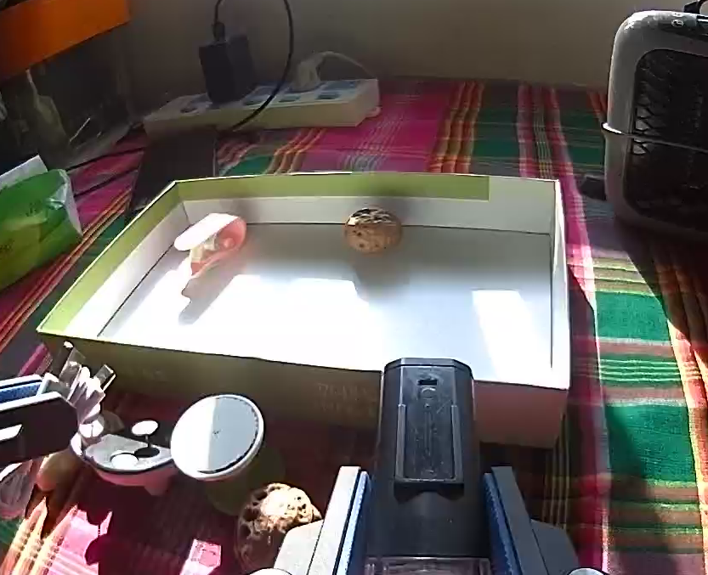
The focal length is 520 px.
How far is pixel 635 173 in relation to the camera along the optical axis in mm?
256

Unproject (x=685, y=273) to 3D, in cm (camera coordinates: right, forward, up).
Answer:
(17.8, 24.4, 1.2)

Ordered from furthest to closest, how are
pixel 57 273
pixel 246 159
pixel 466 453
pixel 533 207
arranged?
pixel 246 159
pixel 57 273
pixel 533 207
pixel 466 453

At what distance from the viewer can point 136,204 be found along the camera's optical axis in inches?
15.30

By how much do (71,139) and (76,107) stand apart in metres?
0.04

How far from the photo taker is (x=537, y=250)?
271 mm

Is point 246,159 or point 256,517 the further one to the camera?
point 246,159

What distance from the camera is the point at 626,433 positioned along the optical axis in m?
0.17

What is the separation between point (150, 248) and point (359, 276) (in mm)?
139

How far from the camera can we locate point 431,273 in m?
0.27

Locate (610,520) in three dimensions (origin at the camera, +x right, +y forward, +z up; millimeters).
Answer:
(87, 150, -78)

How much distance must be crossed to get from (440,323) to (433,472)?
137 mm

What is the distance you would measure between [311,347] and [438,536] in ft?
0.49

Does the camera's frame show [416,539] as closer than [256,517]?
Yes

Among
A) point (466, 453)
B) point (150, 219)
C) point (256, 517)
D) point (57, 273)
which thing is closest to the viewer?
point (466, 453)

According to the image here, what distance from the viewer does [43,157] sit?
555 mm

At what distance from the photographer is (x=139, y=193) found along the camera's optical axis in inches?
15.94

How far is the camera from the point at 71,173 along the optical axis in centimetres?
53.1

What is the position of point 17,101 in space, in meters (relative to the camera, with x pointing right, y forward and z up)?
(-0.410, 0.509, 0.234)

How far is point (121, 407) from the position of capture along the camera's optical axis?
228 mm

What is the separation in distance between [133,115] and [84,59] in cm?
11.7

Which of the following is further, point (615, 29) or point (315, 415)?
point (615, 29)
